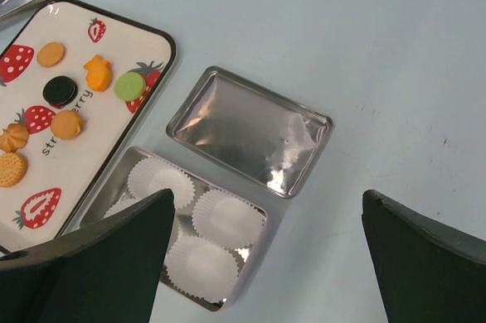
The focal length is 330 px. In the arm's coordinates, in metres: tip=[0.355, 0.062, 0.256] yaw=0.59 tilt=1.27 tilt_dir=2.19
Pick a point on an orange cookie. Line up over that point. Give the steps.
Orange cookie: at (67, 123)
Where the gripper would land: (288, 250)
Gap right in the image ≈ -0.294 m
Gap up in the image ≈ 0.167 m
Image right, in the arm's axes = (cos(yaw), sin(yaw)) = (cos(0.59), sin(0.59)) = (0.831, 0.556)
Image up, in the arm's axes = (-sin(yaw), cos(yaw)) = (-0.556, 0.831)
Move = gap right * image right + gap up * image up = -0.294 * (0.831, 0.556) + 0.167 * (-0.556, 0.831) = (-0.337, -0.025) m
Target = tip + move = (0.355, 0.062) + (-0.337, -0.025) = (0.018, 0.037) m
Distance to move = sqrt((-0.337)^2 + (-0.025)^2) = 0.338 m
Lined up before the move (within 0.02 m)? 0.338 >= 0.02, so no
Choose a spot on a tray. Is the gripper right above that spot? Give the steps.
Tray: at (65, 169)
Where the gripper would land: (288, 250)
Gap right in the image ≈ -0.295 m
Gap up in the image ≈ 0.107 m
Image right, in the arm's axes = (cos(yaw), sin(yaw)) = (cos(0.59), sin(0.59)) = (0.831, 0.556)
Image up, in the arm's axes = (-sin(yaw), cos(yaw)) = (-0.556, 0.831)
Move = gap right * image right + gap up * image up = -0.295 * (0.831, 0.556) + 0.107 * (-0.556, 0.831) = (-0.305, -0.075) m
Target = tip + move = (0.355, 0.062) + (-0.305, -0.075) = (0.050, -0.013) m
Distance to move = sqrt((-0.305)^2 + (-0.075)^2) = 0.314 m
Lined up (within 0.02 m)? 0.314 >= 0.02, so no
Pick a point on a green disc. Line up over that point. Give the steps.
Green disc: at (129, 86)
Where the gripper would land: (288, 250)
Gap right in the image ≈ -0.217 m
Gap up in the image ≈ 0.225 m
Image right, in the arm's axes = (cos(yaw), sin(yaw)) = (cos(0.59), sin(0.59)) = (0.831, 0.556)
Image up, in the arm's axes = (-sin(yaw), cos(yaw)) = (-0.556, 0.831)
Move = gap right * image right + gap up * image up = -0.217 * (0.831, 0.556) + 0.225 * (-0.556, 0.831) = (-0.305, 0.066) m
Target = tip + move = (0.355, 0.062) + (-0.305, 0.066) = (0.050, 0.128) m
Distance to move = sqrt((-0.305)^2 + 0.066^2) = 0.312 m
Lined up before the move (within 0.02 m)? 0.312 >= 0.02, so no
